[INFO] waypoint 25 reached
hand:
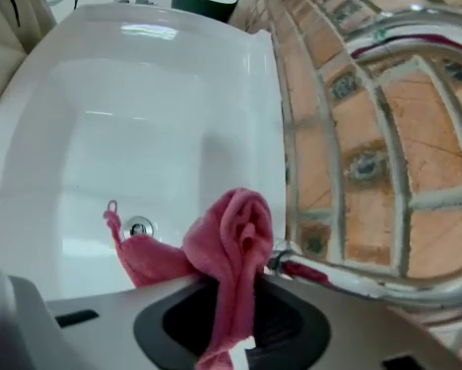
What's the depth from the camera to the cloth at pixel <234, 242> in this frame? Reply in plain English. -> From the viewpoint of this photo, the cloth at pixel <234, 242> is 0.098 m away.
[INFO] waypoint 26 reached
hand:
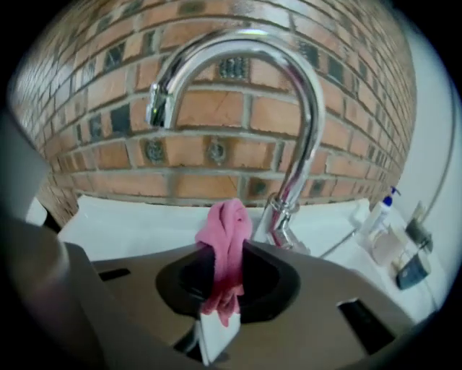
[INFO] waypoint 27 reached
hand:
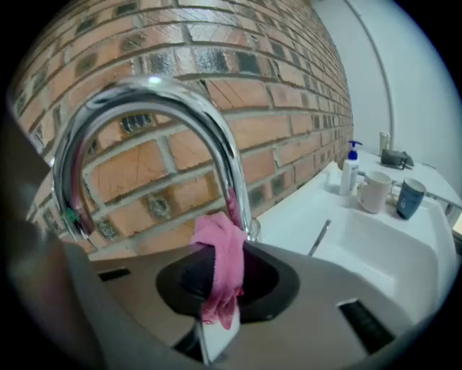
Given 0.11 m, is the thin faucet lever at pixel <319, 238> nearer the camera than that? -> no
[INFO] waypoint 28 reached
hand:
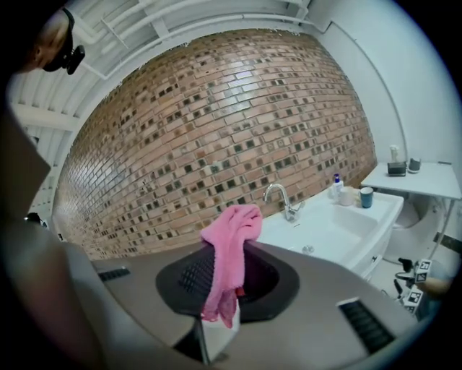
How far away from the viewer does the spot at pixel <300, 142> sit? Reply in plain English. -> The estimated depth of the spot at pixel <300, 142> from the camera is 0.624 m.
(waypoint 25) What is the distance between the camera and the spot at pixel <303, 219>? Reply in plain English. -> The spot at pixel <303, 219> has a depth from the camera of 0.173 m.
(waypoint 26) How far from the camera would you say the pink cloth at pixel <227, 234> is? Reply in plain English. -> From where the picture was taken, the pink cloth at pixel <227, 234> is about 0.094 m away.
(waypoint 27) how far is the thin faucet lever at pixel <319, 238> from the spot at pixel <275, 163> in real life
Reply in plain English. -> The segment joining the spot at pixel <275, 163> and the thin faucet lever at pixel <319, 238> has a length of 0.195 m.
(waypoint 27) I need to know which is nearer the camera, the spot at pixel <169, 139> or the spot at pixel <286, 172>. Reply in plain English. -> Comparing the spot at pixel <169, 139> with the spot at pixel <286, 172>, the nearer to the camera is the spot at pixel <169, 139>.
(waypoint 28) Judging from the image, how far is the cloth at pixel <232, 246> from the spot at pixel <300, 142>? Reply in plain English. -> The distance of the cloth at pixel <232, 246> from the spot at pixel <300, 142> is about 0.775 m.
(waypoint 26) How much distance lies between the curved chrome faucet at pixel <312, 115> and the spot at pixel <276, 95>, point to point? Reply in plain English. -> The distance separating the curved chrome faucet at pixel <312, 115> and the spot at pixel <276, 95> is roughly 0.084 m.
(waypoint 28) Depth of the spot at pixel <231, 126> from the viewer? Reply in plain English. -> From where the picture was taken, the spot at pixel <231, 126> is about 0.612 m away.
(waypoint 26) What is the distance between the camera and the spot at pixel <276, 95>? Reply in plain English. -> The picture puts the spot at pixel <276, 95> at a depth of 0.123 m.
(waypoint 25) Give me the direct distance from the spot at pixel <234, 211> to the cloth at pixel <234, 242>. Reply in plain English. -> The spot at pixel <234, 211> and the cloth at pixel <234, 242> sit about 0.022 m from each other.
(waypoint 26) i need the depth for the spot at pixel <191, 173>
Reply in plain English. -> The distance from the camera to the spot at pixel <191, 173> is 0.173 m.
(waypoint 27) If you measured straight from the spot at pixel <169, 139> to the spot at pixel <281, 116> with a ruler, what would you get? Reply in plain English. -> Between the spot at pixel <169, 139> and the spot at pixel <281, 116>, the distance is 0.213 m.
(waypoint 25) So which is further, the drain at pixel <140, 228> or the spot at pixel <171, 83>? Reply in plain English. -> Of the drain at pixel <140, 228> and the spot at pixel <171, 83>, the one farther from the camera is the spot at pixel <171, 83>.
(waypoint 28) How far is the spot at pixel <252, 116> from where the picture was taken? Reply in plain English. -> The spot at pixel <252, 116> lies at roughly 0.604 m from the camera.
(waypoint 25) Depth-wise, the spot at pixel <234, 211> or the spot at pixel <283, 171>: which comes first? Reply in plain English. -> Checking the spot at pixel <234, 211> against the spot at pixel <283, 171>, the one with less depth is the spot at pixel <234, 211>.
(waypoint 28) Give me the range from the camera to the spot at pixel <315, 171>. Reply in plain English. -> The camera sees the spot at pixel <315, 171> at a depth of 0.649 m.
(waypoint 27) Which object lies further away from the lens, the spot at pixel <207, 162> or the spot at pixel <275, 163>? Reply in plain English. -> Between the spot at pixel <207, 162> and the spot at pixel <275, 163>, the object deeper in the scene is the spot at pixel <275, 163>.
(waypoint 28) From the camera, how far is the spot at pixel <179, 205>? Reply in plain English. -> In camera coordinates, the spot at pixel <179, 205> has a depth of 0.670 m.
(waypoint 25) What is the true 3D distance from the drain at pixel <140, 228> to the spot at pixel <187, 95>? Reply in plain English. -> As the crow flies, the drain at pixel <140, 228> to the spot at pixel <187, 95> is 0.231 m.
